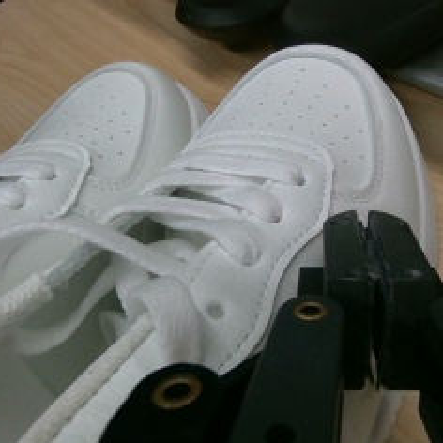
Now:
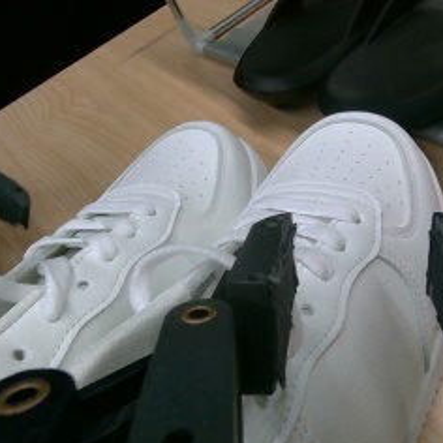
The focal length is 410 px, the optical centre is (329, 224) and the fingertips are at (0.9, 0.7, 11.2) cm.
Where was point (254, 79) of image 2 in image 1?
[198, 13]
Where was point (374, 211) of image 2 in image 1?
[324, 168]
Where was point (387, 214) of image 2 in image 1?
[342, 173]
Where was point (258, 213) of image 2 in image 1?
[170, 173]
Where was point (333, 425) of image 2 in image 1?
out of view
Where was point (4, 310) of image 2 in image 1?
out of view
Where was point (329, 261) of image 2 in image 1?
[255, 238]
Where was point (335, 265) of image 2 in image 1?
[262, 243]
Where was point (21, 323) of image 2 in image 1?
out of view
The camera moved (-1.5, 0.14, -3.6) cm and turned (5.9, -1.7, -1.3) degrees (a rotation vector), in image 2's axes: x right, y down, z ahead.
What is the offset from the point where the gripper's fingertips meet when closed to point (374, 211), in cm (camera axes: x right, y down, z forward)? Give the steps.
Match in image 1: (324, 168)
Lens distortion: small
Without the rotation = (324, 168) rotated by (-5.9, 1.7, 1.3) degrees = (337, 211)
Parallax in x = 337 - 374 = -37 px
Pixels from centre = 337 - 329 = 8 px
Depth = (focal length × move right - pixels from centre × move ahead) / parallax = (410 × (-1.5) - 8 × (-3.6)) / (-37) = (-615 - (-28.8)) / (-37) = -586.2 / (-37) = 15.8 cm
Right of the camera = (x - centre x) × depth / focal length = (374 - 329) × 15.8 / 410 = 1.7 cm
Down from the camera = (y - centre y) × depth / focal length = (211 - 224) × 15.8 / 410 = -0.5 cm
Offset = (right, down, depth) - fingertips = (1.7, -0.5, 15.8) - (0.9, 0.7, 11.2) = (0.8, -1.2, 4.6) cm
Between the fingers? no
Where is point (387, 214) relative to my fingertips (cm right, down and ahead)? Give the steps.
Match in image 1: (342, 173)
Lens distortion: small
Without the rotation = (342, 173) rotated by (-5.9, 1.7, 1.3) degrees = (355, 216)
Parallax in x = 355 - 387 = -32 px
Pixels from centre = 355 - 329 = 26 px
Depth = (focal length × move right - pixels from centre × move ahead) / parallax = (410 × (-1.5) - 26 × (-3.6)) / (-32) = (-615 - (-93.6)) / (-32) = -521.4 / (-32) = 16.3 cm
Right of the camera = (x - centre x) × depth / focal length = (387 - 329) × 16.3 / 410 = 2.3 cm
Down from the camera = (y - centre y) × depth / focal length = (214 - 224) × 16.3 / 410 = -0.4 cm
Offset = (right, down, depth) - fingertips = (2.3, -0.4, 16.3) - (0.9, 0.7, 11.2) = (1.4, -1.1, 5.1) cm
Between the fingers? no
